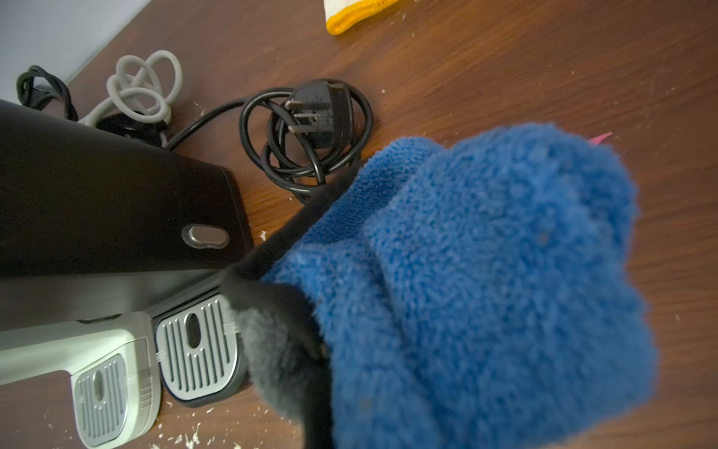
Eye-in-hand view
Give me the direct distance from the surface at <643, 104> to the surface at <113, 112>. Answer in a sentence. That's roughly 42.8 cm.
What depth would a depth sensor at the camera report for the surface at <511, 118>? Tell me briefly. About 16.6 cm from the camera.
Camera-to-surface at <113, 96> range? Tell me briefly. Somewhere near 24.2 cm.
